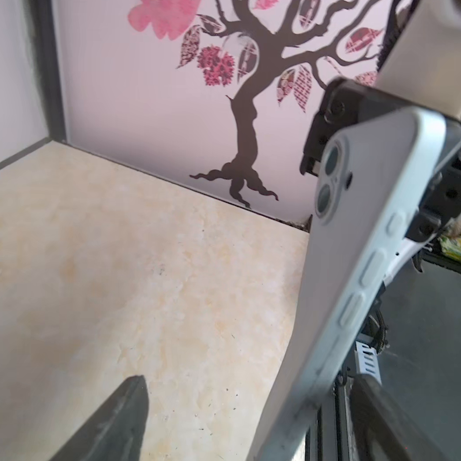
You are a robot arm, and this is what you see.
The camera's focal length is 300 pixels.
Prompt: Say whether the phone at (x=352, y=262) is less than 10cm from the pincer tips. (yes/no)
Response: Yes

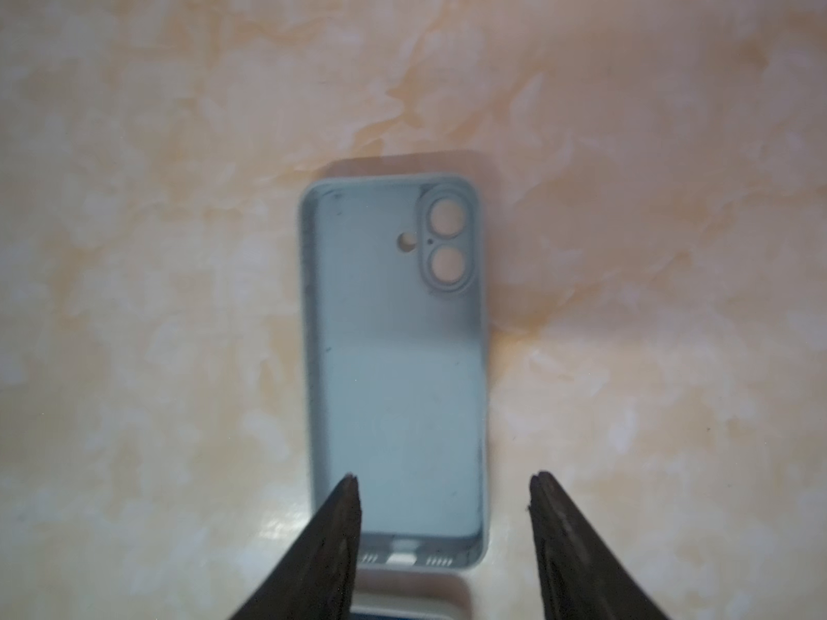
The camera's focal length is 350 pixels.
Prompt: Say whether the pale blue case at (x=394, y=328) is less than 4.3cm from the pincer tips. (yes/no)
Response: No

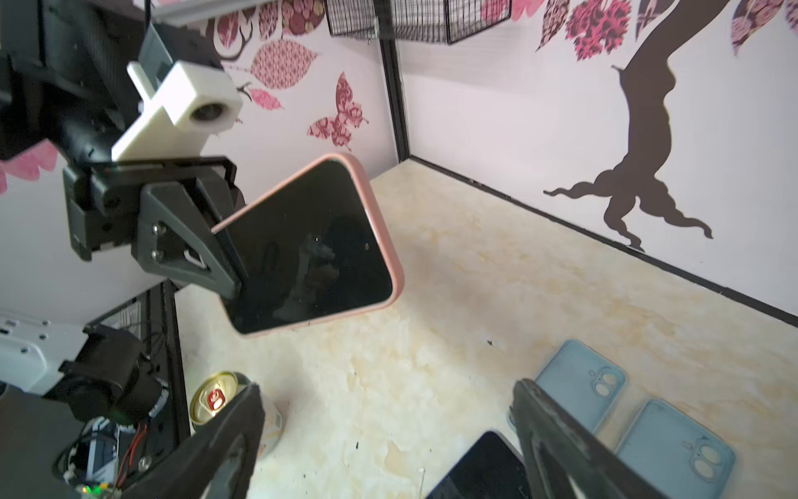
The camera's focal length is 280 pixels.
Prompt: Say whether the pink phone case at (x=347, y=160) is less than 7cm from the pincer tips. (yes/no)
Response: No

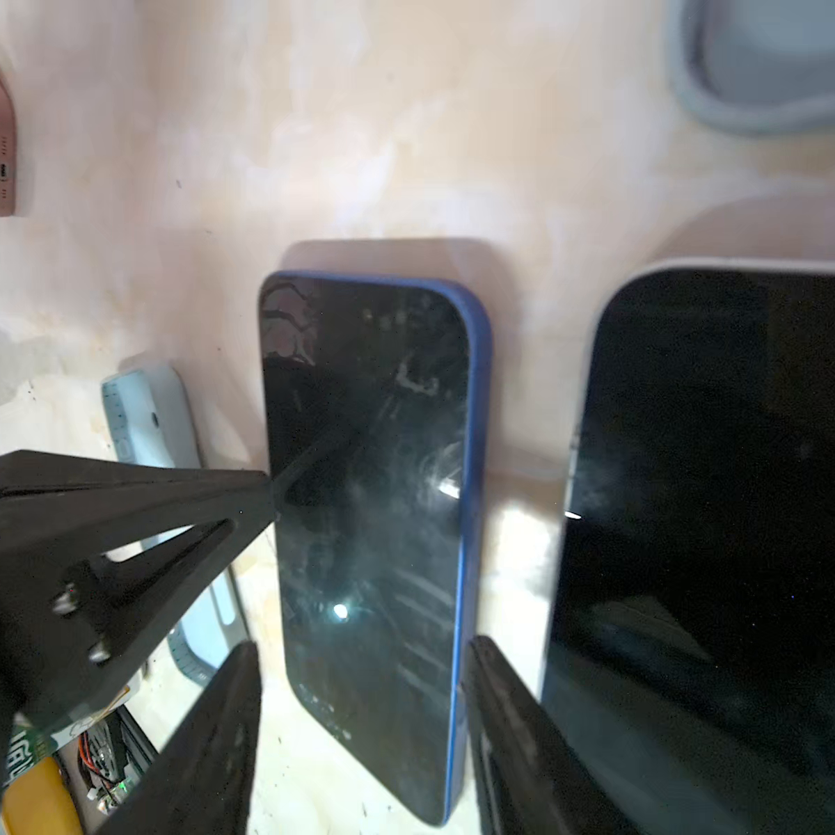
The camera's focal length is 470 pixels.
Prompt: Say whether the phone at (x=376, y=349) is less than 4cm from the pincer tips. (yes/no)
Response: No

